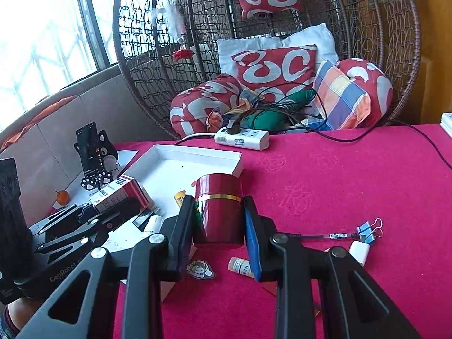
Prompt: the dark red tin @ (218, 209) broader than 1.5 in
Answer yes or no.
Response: no

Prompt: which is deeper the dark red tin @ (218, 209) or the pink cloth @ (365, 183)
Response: the pink cloth

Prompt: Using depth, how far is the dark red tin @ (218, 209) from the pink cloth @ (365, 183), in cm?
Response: about 31 cm

